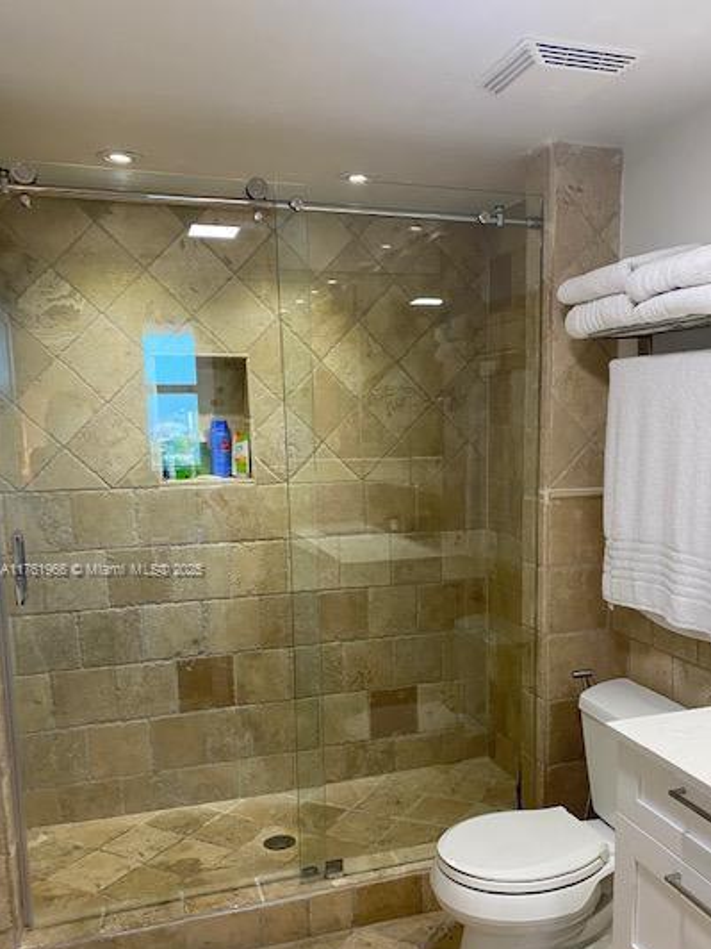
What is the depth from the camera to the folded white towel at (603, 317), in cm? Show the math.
Opposite edges: (564, 326), (635, 308)
Physical size across the view ≈ 19.4 cm
Size in pixels = √((635 - 564)² + (326 - 308)²) = 73 px
Focal length ≈ 870 px
Distance from the camera = focal length · physical size / size in pixels = 870 · 19.4 / 73 = 231.2 cm
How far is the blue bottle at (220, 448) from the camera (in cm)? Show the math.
Opposite edges: (220, 418), (220, 477)
Physical size across the view ≈ 21.7 cm
Size in pixels = 477 - 418 = 59 px
Distance from the camera = focal length · physical size / size in pixels = 870 · 21.7 / 59 = 320.0 cm
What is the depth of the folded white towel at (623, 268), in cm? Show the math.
Opposite edges: (556, 298), (694, 247)
Physical size across the view ≈ 38.7 cm
Size in pixels = √((694 - 556)² + (298 - 247)²) = 147 px
Distance from the camera = focal length · physical size / size in pixels = 870 · 38.7 / 147 = 229.0 cm
